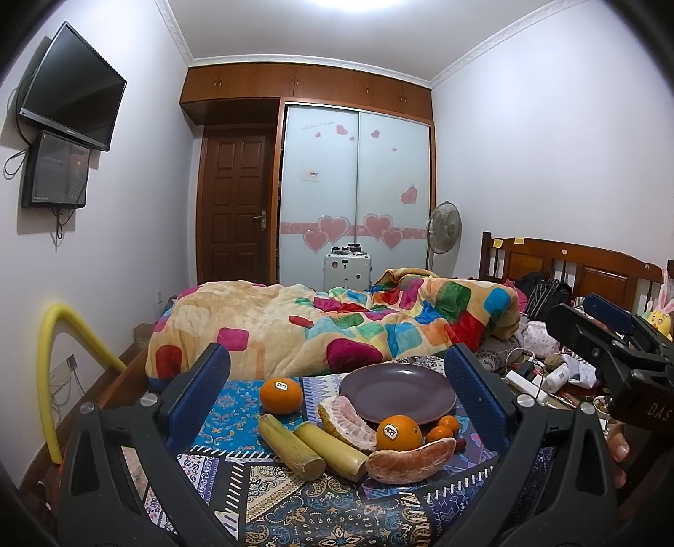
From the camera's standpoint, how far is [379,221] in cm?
234.4

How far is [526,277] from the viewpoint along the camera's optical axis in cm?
123.2

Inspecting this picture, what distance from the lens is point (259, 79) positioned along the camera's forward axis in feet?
6.093

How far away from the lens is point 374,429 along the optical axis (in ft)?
1.032

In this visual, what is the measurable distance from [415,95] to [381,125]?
1.974 ft

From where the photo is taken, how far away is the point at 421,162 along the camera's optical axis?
7.658 ft

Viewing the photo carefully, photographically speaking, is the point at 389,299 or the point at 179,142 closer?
the point at 389,299

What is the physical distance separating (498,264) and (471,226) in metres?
0.452

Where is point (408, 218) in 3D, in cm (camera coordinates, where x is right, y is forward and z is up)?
(67.8, 239.1, 50.3)

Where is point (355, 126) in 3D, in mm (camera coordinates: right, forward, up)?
(162, 2164, 1354)

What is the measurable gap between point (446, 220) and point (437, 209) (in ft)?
0.366

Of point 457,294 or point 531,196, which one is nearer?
point 457,294

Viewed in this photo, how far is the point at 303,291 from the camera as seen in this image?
1175 mm

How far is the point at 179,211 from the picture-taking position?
2.250 meters

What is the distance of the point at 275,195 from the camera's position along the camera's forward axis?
2.111 metres

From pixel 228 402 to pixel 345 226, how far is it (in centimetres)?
204.8

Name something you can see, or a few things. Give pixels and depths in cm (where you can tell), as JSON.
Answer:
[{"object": "yellow foam tube", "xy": [46, 357]}, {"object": "empty purple plate", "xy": [398, 394], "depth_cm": 39.7}, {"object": "patterned cloth", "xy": [295, 497]}, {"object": "colourful quilt", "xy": [337, 324]}]

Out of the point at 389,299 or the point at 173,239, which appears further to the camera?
the point at 173,239
